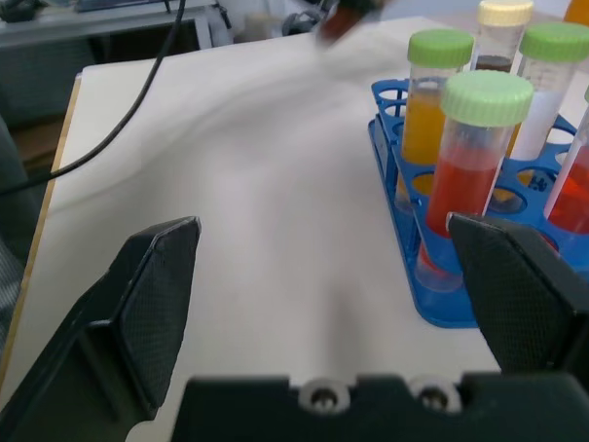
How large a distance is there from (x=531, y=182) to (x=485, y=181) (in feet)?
0.315

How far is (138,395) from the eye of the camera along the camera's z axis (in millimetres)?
67

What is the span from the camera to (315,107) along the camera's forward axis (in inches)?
16.21

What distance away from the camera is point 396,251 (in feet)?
0.794

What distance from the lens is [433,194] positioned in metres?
0.182

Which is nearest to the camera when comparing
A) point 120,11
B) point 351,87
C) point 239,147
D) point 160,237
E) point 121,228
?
point 160,237

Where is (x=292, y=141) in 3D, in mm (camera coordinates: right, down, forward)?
(-2, -74, 358)

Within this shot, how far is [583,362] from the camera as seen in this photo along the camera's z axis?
0.198ft

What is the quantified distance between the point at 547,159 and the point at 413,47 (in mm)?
112

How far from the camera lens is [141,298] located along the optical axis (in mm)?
66

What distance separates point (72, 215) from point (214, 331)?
167mm

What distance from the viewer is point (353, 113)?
39.6 cm

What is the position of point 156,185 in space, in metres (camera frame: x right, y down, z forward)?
(-0.114, -0.029, 0.314)

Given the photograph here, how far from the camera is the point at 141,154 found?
356 millimetres

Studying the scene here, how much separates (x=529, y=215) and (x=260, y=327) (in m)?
0.152

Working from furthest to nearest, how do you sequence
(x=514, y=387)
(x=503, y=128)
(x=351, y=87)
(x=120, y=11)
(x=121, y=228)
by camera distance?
(x=120, y=11), (x=351, y=87), (x=121, y=228), (x=503, y=128), (x=514, y=387)

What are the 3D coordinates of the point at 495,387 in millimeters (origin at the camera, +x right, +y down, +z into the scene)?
(25, 21, 47)

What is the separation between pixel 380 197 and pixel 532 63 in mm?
123

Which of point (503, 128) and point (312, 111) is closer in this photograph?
point (503, 128)

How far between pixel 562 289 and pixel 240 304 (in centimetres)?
17.4

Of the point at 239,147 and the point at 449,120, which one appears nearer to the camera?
the point at 449,120

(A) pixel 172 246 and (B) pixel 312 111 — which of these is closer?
(A) pixel 172 246

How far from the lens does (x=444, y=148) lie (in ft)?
0.538
